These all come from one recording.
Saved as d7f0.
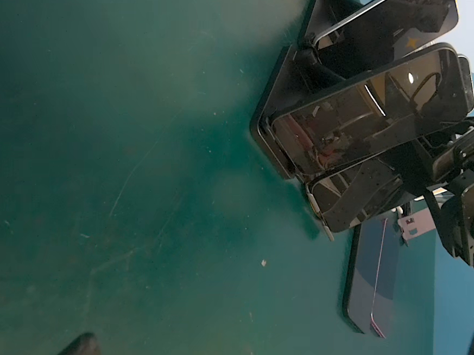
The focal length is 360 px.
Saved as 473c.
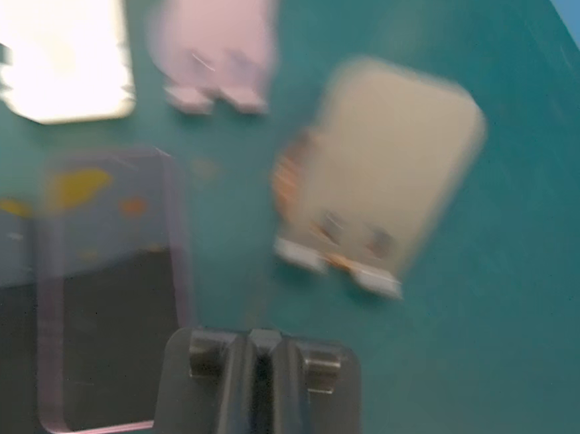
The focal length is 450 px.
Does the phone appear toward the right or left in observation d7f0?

Right.

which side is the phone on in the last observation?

Left.

